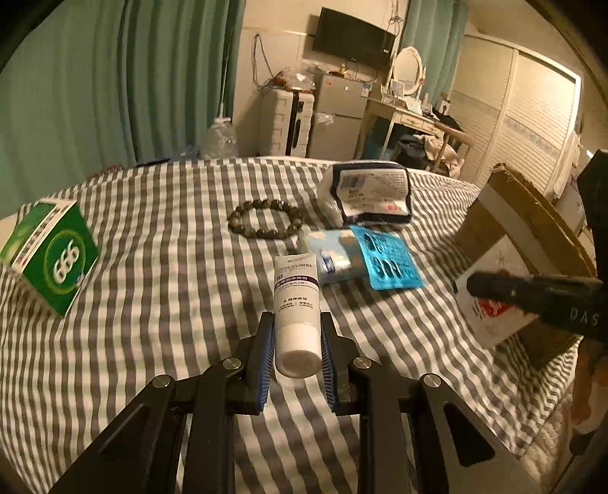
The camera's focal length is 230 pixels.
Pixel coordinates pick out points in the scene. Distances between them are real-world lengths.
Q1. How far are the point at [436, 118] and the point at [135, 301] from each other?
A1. approx 2331 mm

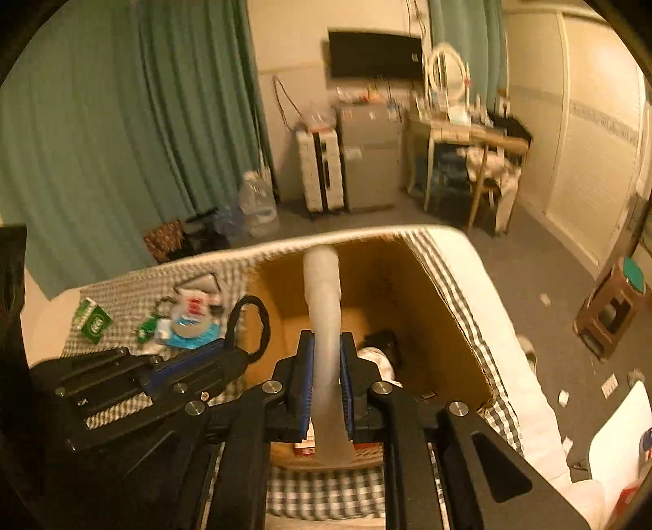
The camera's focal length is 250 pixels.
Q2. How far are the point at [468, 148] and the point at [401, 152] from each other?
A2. approx 585 mm

